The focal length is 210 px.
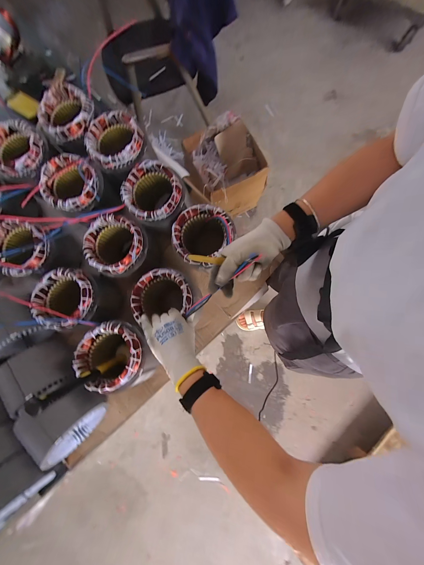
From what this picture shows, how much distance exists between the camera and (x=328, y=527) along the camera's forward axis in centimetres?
17.4

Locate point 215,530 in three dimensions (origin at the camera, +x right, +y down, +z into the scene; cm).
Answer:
(2.2, 144.9, 122.7)

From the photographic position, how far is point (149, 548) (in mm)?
1166

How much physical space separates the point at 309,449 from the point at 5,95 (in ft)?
7.07

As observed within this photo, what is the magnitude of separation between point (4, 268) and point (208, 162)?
1143 mm

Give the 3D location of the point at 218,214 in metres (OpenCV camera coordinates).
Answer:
(0.014, -0.154, 0.476)

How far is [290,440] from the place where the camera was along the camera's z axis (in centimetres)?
120.7

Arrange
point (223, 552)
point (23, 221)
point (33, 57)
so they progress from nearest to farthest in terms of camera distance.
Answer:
point (23, 221)
point (33, 57)
point (223, 552)

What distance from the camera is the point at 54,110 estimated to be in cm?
58.0

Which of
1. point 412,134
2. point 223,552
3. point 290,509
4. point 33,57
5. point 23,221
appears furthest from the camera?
point 223,552

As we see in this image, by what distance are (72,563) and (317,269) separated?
1932mm

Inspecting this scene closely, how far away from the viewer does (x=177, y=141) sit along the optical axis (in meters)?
1.60

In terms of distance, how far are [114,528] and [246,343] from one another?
1257 millimetres

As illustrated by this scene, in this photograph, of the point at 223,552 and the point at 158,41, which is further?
the point at 223,552

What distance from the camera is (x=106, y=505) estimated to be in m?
1.20

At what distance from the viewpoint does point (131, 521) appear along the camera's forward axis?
119.8 cm

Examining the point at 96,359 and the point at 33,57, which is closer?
the point at 96,359

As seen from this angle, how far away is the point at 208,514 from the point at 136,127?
192.0cm

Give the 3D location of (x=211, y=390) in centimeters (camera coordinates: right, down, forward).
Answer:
(-0.1, 16.6, 32.4)

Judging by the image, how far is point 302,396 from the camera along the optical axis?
49.67 inches

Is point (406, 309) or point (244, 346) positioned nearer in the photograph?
point (406, 309)

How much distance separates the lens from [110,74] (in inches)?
47.46

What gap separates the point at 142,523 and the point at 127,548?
116mm
